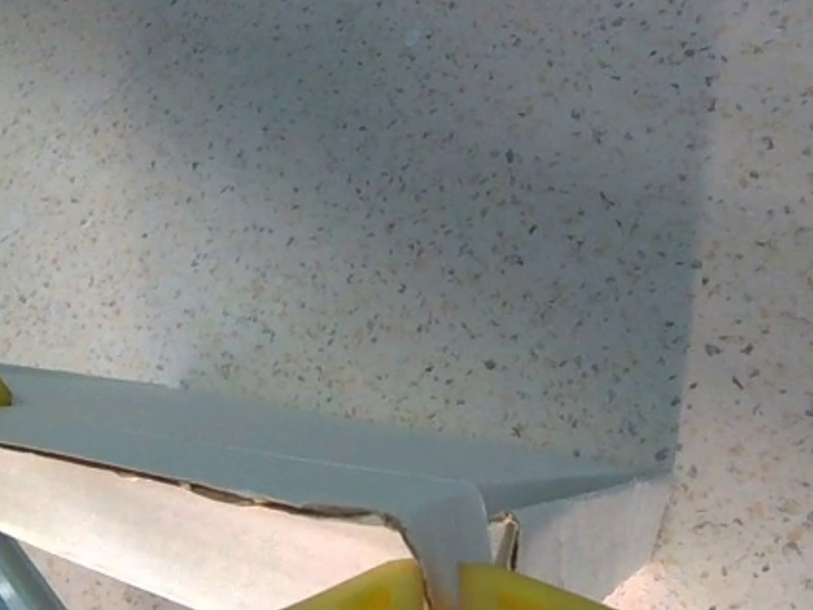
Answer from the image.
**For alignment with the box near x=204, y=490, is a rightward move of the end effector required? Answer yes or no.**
No

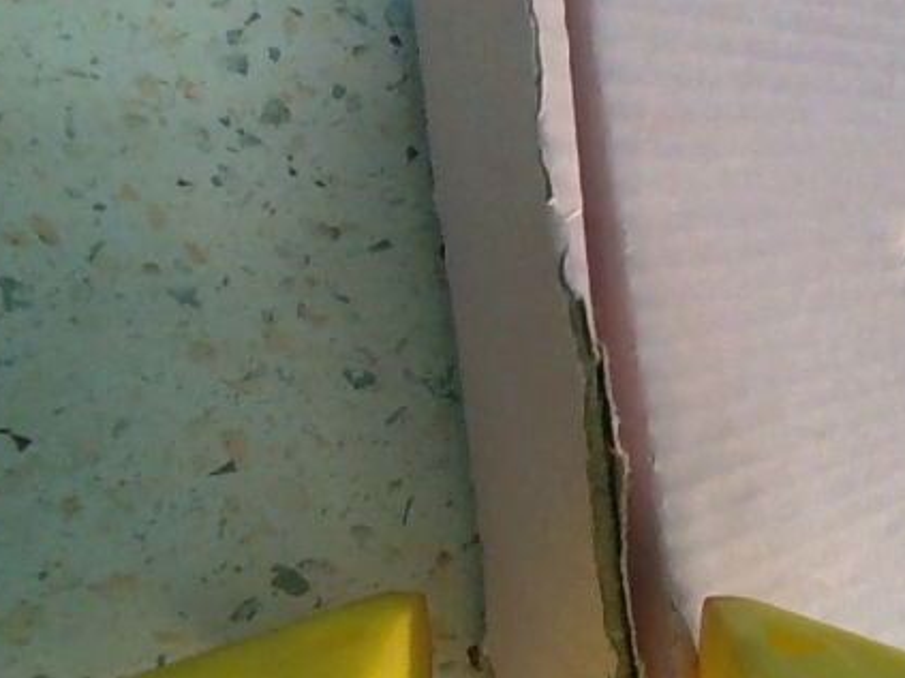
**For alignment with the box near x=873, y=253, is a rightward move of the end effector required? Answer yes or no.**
Yes

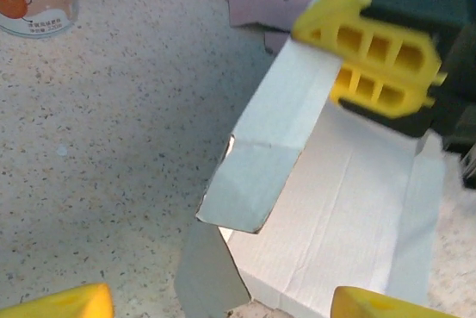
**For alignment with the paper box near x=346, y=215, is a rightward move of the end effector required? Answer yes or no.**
Yes

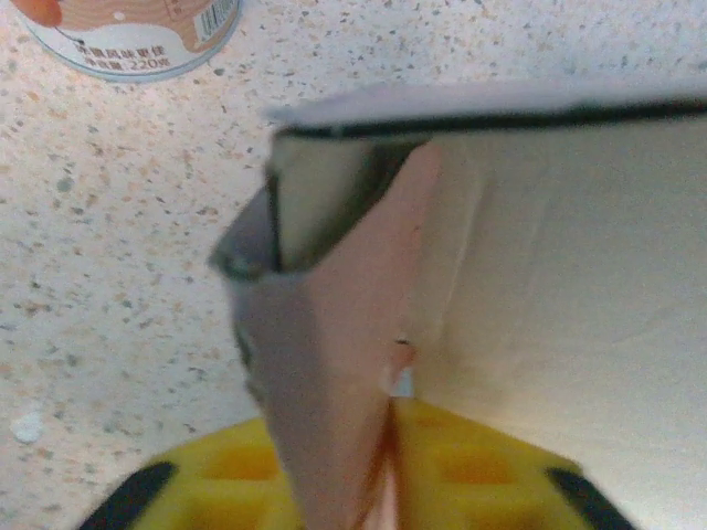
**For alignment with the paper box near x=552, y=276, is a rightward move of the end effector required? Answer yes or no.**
Yes

